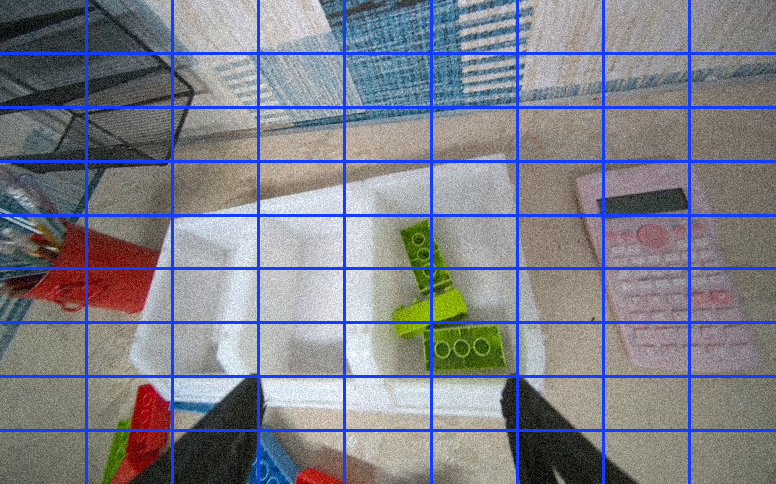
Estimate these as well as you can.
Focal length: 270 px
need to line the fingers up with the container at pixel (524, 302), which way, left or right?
To grasp the container at pixel (524, 302), the jaws have to slide right.
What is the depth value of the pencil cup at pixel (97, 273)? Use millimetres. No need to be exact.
The depth of the pencil cup at pixel (97, 273) is 333 millimetres.
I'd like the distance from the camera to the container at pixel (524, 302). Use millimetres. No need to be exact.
The distance from the camera to the container at pixel (524, 302) is 176 millimetres.
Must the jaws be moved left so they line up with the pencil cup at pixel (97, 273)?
yes
